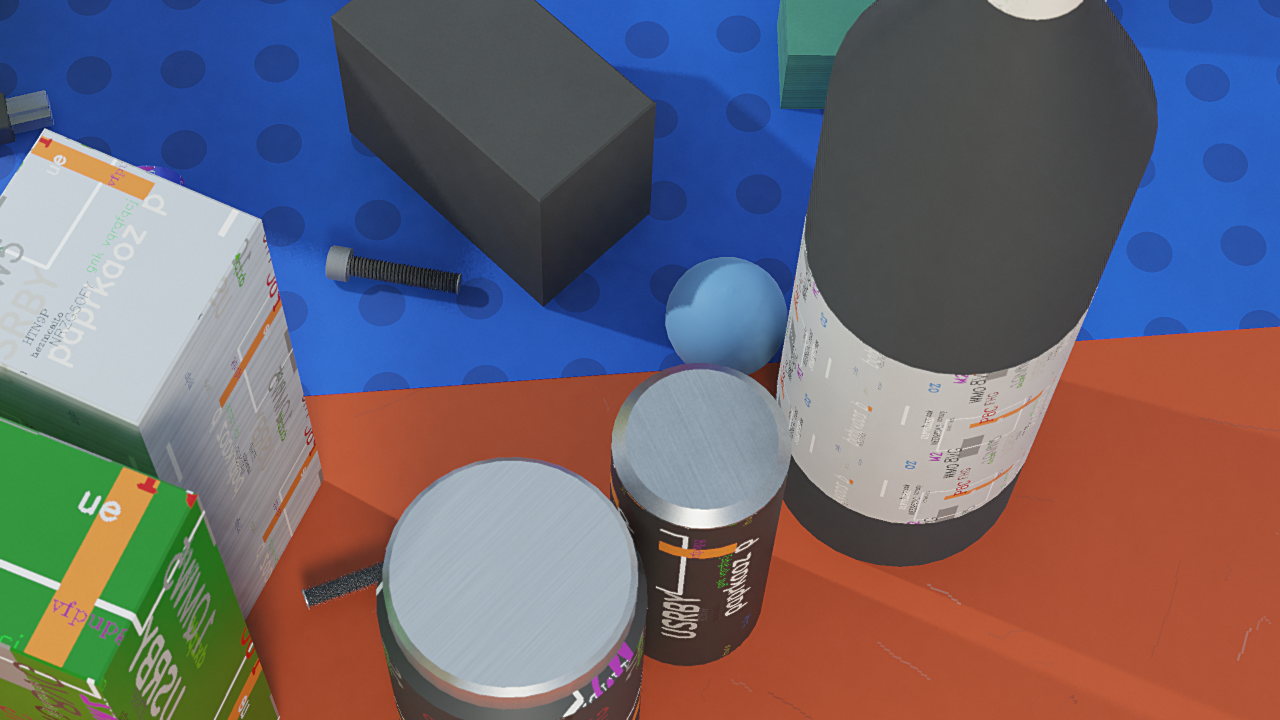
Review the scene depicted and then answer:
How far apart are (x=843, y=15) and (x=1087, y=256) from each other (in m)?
0.262

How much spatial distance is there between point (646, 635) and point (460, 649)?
0.142 metres

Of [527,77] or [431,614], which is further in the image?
[527,77]

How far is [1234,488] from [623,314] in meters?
0.224

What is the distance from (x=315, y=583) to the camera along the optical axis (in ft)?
2.758

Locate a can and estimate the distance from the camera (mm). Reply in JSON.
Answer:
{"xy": [700, 504], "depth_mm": 712}

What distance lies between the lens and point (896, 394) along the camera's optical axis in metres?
0.727

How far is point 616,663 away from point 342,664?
0.537ft

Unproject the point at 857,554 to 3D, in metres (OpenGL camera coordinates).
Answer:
(0.074, -0.067, -0.844)

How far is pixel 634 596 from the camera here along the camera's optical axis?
2.253 feet

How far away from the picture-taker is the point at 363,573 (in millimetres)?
831

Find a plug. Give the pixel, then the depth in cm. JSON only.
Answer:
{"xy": [23, 114], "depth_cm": 90.6}

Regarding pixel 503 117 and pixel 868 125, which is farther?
pixel 503 117

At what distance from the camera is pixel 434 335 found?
882 mm

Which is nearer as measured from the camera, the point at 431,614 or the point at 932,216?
the point at 932,216

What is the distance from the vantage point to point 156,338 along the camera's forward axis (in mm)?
670

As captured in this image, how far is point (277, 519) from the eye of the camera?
821 mm

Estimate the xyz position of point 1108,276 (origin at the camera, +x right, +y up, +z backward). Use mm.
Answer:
(171, 30, -898)

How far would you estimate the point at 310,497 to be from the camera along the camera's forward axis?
849 millimetres
